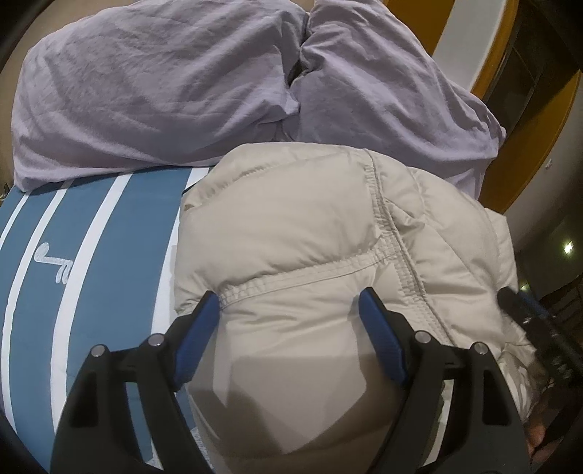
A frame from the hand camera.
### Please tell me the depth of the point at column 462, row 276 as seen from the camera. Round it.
about 4 in

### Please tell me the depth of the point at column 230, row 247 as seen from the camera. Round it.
about 5 in

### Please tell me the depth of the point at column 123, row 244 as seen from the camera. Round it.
about 9 in

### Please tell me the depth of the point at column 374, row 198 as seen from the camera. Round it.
about 5 in

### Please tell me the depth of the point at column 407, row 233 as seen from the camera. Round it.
about 5 in

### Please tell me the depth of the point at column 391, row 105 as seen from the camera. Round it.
about 11 in

